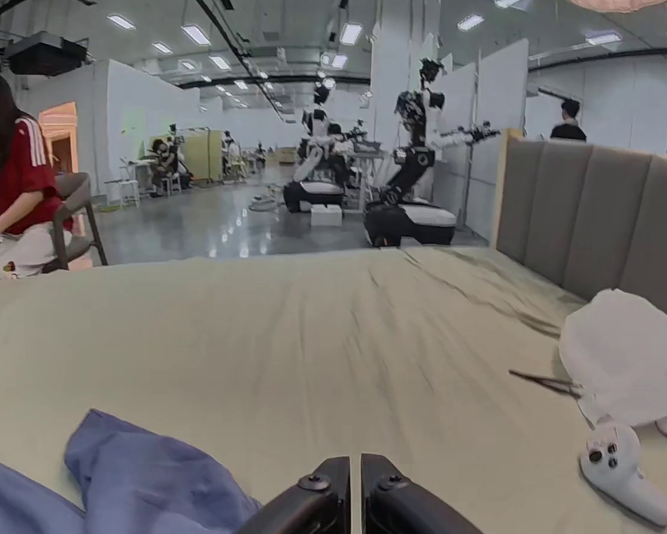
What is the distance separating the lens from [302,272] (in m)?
0.782

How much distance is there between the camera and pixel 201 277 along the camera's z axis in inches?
29.83

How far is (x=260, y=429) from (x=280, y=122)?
731.4 centimetres

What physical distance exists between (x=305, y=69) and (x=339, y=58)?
0.800 metres

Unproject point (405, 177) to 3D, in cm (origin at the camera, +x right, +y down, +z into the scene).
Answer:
(54.1, -69.8, 255.0)

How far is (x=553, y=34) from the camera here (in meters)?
5.517

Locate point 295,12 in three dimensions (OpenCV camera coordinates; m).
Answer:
(-0.929, -5.553, 6.201)

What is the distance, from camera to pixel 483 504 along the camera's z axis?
9.12 inches

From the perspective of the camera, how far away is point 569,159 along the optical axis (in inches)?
25.19

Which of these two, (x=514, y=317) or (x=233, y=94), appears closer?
(x=514, y=317)

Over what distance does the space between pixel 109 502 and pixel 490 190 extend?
3130 millimetres

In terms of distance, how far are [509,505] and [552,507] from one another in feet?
0.144

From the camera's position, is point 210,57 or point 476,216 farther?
point 210,57

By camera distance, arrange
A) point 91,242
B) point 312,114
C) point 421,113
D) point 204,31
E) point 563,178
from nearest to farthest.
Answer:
point 563,178 < point 91,242 < point 421,113 < point 312,114 < point 204,31

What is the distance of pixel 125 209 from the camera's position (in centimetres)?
525.1

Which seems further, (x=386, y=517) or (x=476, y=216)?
(x=476, y=216)

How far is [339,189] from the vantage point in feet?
13.116

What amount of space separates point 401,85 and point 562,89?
14.625ft

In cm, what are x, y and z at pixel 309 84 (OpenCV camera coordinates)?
(-56.8, -389.0, 669.9)

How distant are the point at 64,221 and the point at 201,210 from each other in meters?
3.573

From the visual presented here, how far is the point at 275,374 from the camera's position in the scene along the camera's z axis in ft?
1.386

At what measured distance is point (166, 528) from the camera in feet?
0.678

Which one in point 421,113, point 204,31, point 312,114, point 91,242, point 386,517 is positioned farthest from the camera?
point 204,31
